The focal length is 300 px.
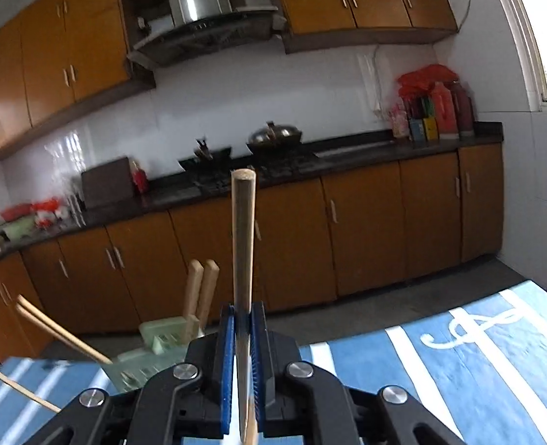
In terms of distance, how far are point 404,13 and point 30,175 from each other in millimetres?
2968

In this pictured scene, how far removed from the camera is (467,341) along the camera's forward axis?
387mm

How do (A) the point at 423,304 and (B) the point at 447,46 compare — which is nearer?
(A) the point at 423,304

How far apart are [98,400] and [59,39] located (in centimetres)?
217.1

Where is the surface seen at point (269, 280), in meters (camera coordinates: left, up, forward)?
(0.021, -0.297, 1.559)

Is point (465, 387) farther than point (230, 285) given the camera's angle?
No

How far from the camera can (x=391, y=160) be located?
1.40 metres

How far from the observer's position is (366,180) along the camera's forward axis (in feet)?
4.68

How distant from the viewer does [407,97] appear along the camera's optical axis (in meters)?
1.75

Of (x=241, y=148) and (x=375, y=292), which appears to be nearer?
(x=375, y=292)

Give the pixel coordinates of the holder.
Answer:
(155,349)

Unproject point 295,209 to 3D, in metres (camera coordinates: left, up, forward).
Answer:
(-0.104, 0.064, 1.458)

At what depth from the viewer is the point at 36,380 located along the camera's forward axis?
0.42m

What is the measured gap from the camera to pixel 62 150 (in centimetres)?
187.3

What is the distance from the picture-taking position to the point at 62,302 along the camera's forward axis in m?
1.57

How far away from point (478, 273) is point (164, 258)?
184.0 centimetres

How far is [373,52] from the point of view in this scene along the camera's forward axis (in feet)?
5.82

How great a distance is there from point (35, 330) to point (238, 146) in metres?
1.85
